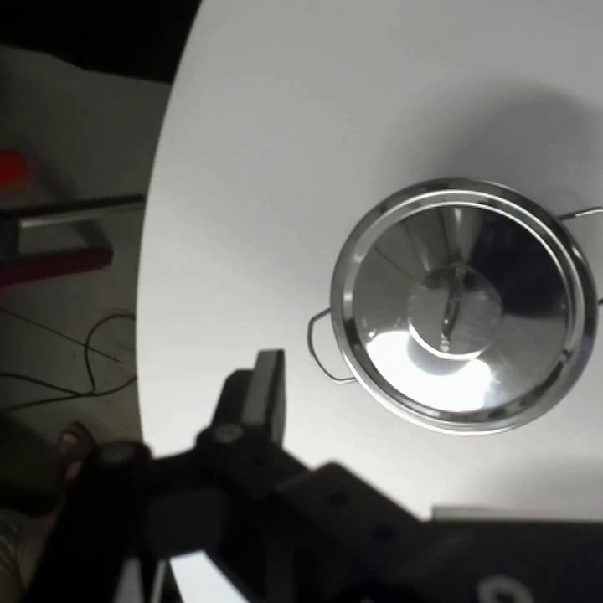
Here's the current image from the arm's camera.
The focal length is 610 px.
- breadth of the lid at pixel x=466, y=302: 96 millimeters.
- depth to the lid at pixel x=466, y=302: 226 millimeters.
